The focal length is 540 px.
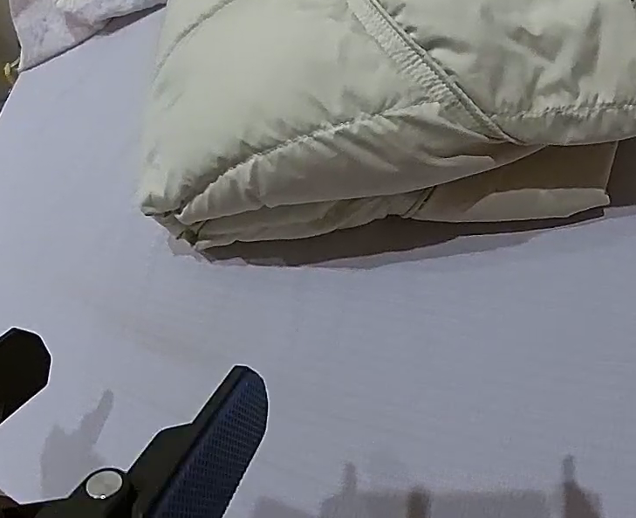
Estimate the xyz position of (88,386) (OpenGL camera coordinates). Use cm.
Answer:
(-16.8, -8.9, -35.0)

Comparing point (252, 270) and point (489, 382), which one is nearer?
point (489, 382)

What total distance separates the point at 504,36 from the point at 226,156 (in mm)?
131

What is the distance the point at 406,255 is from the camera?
0.912 feet

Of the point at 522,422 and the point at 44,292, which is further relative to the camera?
the point at 44,292

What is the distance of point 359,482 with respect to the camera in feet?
0.82

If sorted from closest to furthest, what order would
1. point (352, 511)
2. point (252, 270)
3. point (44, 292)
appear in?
point (352, 511), point (252, 270), point (44, 292)

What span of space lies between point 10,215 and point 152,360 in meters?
0.28

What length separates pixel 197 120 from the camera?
25.2 centimetres

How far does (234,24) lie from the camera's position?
24.7 centimetres

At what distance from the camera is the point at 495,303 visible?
0.25 m

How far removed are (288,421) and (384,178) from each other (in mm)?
139

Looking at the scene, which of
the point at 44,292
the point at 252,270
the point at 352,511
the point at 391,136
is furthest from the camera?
the point at 44,292

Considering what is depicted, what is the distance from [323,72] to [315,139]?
27 mm

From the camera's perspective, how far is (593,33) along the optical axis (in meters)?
0.17

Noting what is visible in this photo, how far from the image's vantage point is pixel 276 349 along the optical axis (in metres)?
0.29

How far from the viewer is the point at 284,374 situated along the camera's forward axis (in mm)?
286

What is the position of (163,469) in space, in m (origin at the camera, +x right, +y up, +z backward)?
(-0.029, -0.037, -0.088)

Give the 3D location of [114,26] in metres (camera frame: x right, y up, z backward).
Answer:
(-0.242, 0.245, -0.530)

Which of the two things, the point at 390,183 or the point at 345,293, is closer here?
the point at 390,183

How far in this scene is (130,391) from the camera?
0.33m

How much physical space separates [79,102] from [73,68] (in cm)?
7.5

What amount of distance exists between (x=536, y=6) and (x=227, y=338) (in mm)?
238
